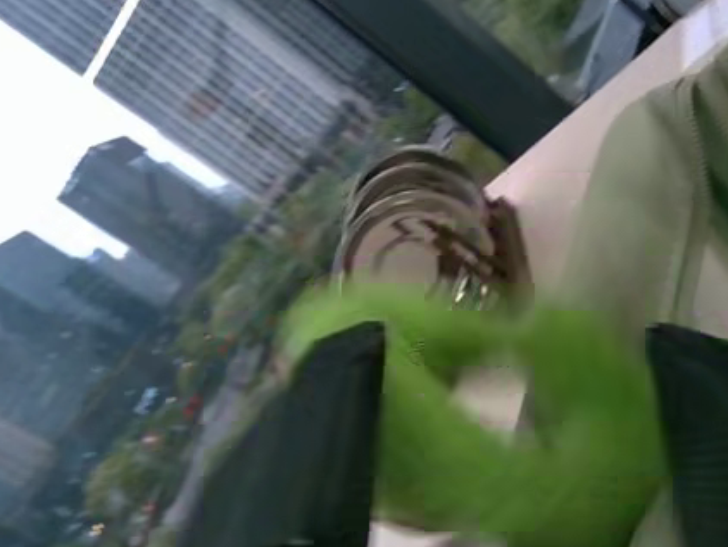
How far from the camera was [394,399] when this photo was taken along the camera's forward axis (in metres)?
0.104

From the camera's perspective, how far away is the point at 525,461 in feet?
0.325

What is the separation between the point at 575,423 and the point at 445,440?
20mm

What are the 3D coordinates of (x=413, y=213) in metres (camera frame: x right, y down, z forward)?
(0.041, -0.050, 0.559)

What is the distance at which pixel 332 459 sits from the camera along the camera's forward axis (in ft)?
0.225

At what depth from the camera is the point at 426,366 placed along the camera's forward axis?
0.363 feet

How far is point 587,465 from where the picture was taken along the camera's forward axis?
9.9 cm

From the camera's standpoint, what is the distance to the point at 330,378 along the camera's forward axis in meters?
0.080

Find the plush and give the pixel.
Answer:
(511, 449)

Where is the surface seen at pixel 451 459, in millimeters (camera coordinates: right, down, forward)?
(13, 27, 98)

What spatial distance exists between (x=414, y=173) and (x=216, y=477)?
1.775 feet

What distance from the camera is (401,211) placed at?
21.95 inches

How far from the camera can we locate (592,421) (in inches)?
3.97
